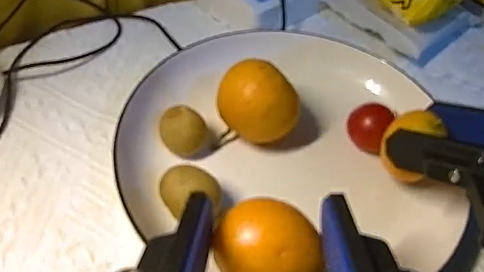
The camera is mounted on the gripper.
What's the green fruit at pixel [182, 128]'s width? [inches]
0.9 inches.
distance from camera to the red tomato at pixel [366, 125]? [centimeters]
20.2 centimeters.
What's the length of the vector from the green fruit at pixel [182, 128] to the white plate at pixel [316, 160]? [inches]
2.8 inches.
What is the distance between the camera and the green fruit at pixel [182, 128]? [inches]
7.5 inches.
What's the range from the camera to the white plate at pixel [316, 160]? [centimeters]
20.9 centimeters.
